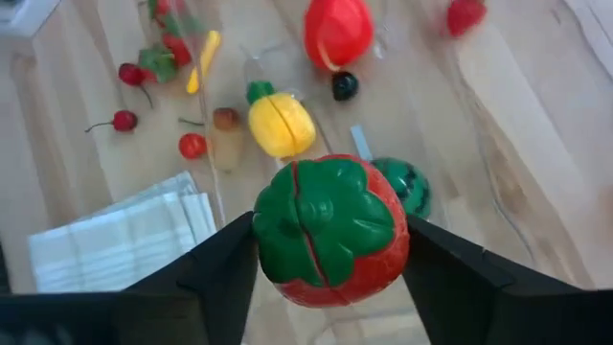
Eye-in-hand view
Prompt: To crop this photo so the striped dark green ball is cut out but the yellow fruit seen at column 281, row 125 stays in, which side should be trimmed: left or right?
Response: Right

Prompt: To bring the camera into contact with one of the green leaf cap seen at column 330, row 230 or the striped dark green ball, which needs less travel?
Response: The green leaf cap

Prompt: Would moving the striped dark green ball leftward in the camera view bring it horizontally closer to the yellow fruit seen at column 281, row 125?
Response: Yes

